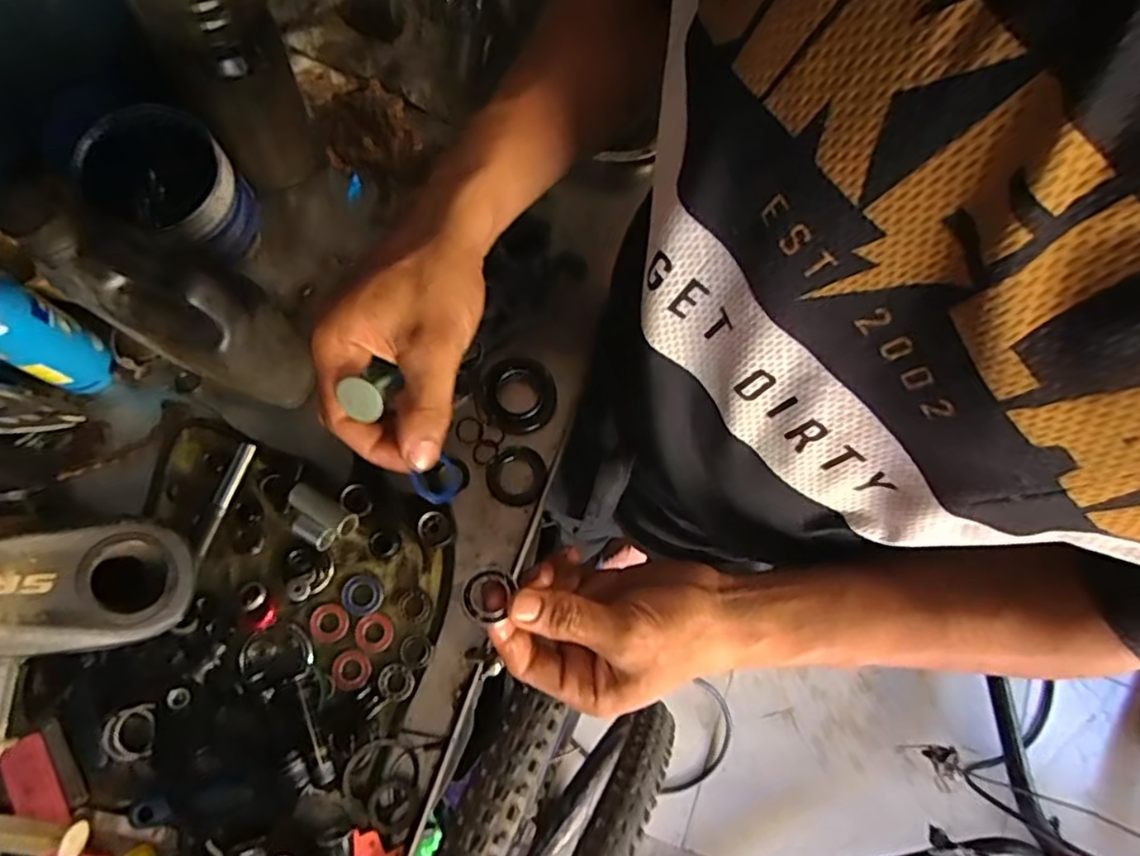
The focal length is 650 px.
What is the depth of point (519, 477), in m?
0.52
